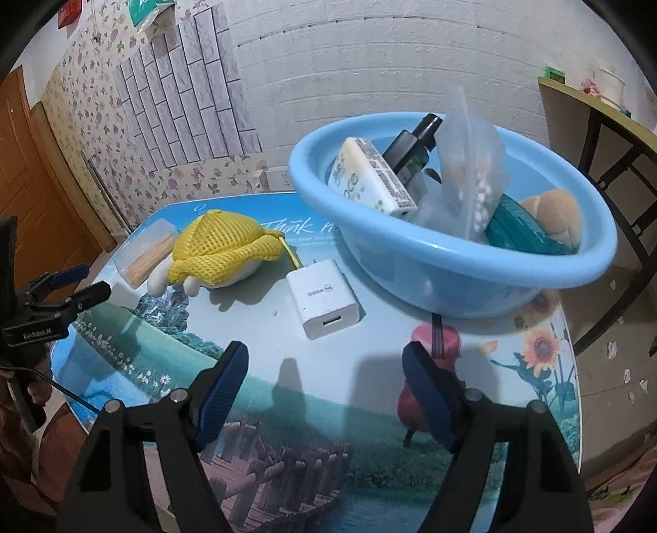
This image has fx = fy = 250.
1. need width of the white charger plug
3.7 cm
